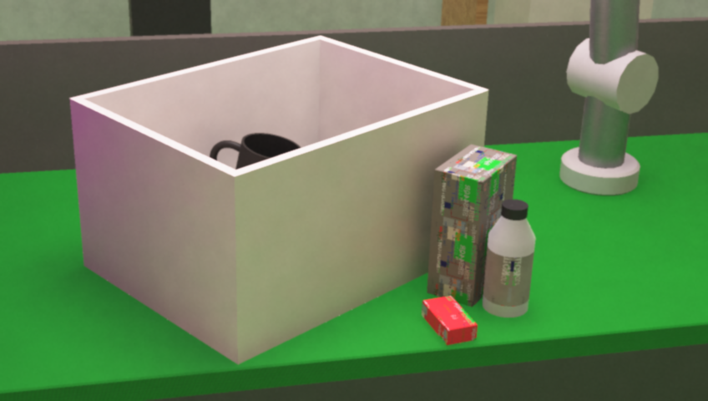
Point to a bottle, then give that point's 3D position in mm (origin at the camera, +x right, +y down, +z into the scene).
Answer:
[509,261], at (177, 70, 1254)

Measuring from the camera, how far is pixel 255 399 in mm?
2050

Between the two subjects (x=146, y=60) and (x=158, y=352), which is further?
(x=146, y=60)

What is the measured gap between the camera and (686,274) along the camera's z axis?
139.4 cm

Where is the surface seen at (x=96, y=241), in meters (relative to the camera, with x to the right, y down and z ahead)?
(-0.311, 0.049, 1.329)

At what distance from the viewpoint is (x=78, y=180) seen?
1.32 m

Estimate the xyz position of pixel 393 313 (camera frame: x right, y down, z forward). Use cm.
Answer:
(4.6, 13.2, 128.5)

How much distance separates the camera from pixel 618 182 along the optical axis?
159.5cm

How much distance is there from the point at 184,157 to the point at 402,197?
0.922 ft

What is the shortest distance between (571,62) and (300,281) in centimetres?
60.5

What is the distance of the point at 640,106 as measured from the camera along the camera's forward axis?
5.161ft

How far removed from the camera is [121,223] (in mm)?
1273

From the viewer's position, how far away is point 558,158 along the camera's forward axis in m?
1.73

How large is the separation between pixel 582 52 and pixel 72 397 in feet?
2.84

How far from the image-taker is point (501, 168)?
1.27m

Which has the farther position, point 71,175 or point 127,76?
point 127,76

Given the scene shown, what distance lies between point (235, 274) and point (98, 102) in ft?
1.00

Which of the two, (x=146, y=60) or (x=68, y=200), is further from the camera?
(x=146, y=60)
